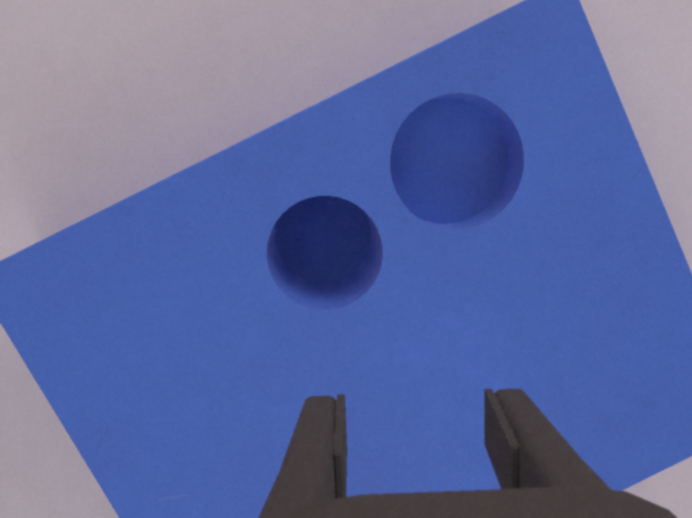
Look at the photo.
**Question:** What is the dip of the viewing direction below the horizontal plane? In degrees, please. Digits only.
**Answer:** 80

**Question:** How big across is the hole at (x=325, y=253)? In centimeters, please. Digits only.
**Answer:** 3

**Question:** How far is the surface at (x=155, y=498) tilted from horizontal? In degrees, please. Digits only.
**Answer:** 0

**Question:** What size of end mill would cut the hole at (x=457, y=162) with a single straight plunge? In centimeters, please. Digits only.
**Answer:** 4

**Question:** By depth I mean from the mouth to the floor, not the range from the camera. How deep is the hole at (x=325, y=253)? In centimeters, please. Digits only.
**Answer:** 4

